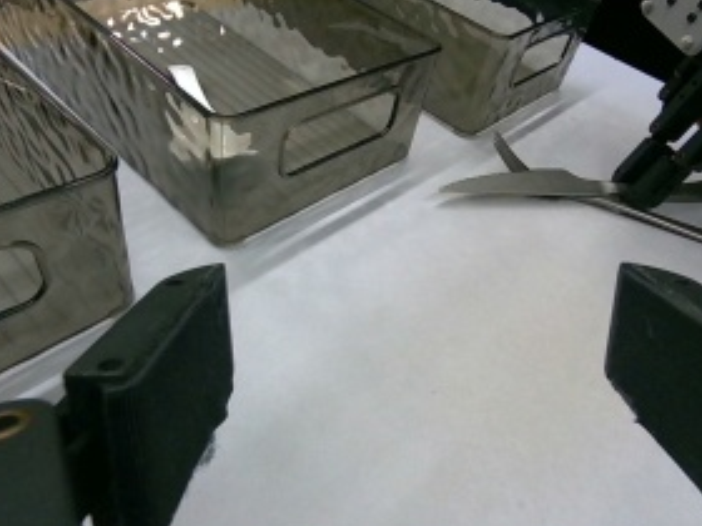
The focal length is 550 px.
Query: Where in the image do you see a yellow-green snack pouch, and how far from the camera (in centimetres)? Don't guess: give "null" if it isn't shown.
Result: null
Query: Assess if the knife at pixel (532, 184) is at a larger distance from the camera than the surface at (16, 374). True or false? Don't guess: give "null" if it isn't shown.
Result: True
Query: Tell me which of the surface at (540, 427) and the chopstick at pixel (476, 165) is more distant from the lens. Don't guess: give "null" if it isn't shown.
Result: null
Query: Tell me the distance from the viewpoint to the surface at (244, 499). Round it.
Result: ~20 cm
